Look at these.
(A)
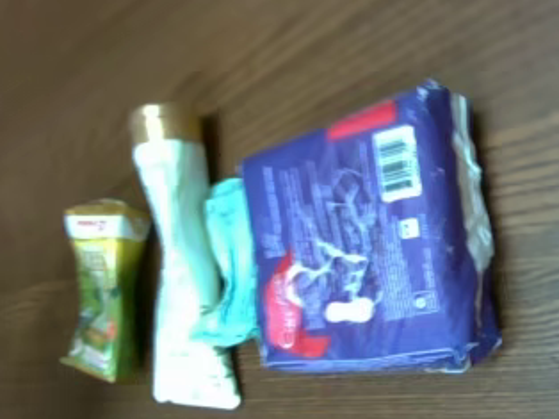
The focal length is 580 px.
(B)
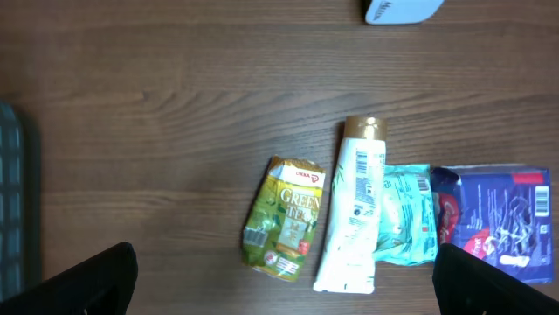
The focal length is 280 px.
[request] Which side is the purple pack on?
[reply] Right
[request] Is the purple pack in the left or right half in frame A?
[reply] Right
